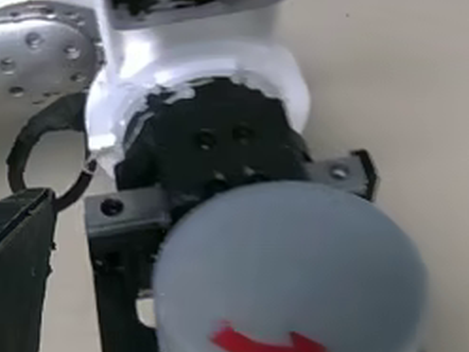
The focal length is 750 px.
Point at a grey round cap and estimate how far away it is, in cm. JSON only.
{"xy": [290, 290], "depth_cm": 12.5}
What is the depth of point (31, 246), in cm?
11.1
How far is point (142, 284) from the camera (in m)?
0.167
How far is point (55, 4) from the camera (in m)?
0.207
